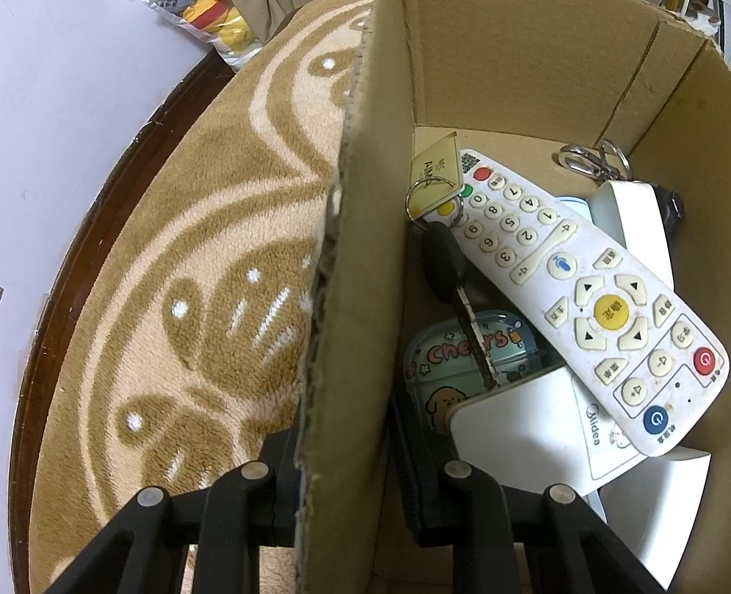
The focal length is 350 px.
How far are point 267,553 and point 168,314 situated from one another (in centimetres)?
14.2

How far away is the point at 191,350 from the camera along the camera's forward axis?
17.2 cm

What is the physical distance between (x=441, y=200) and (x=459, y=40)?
0.073m

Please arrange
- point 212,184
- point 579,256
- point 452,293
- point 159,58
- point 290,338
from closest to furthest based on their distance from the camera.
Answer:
point 579,256, point 452,293, point 290,338, point 212,184, point 159,58

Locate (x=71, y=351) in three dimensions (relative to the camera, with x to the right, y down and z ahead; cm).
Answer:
(-22.2, 3.8, 19.0)

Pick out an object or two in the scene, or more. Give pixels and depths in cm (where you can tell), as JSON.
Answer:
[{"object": "open cardboard box", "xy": [358, 228], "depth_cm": 6.1}, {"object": "yellow tag", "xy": [434, 172], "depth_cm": 14.0}, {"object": "metal carabiner ring", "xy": [594, 158]}, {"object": "white remote", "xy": [583, 297], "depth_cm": 9.1}, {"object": "black key", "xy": [443, 257], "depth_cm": 12.4}]

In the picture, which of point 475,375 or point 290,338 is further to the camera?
point 290,338

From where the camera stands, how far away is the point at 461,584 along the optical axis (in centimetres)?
4.4

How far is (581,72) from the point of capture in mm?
110

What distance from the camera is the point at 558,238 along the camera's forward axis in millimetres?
103

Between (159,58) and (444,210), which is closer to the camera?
(444,210)

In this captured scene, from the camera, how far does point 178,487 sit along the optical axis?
0.148 metres

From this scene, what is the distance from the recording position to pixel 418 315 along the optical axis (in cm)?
14.2

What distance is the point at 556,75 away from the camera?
4.62 inches

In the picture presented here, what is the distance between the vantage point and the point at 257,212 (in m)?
0.192

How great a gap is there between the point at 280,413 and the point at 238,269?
0.082 metres

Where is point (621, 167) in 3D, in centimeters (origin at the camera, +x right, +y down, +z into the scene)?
(14.5, -7.6, 14.7)

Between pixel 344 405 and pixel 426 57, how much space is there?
0.145m
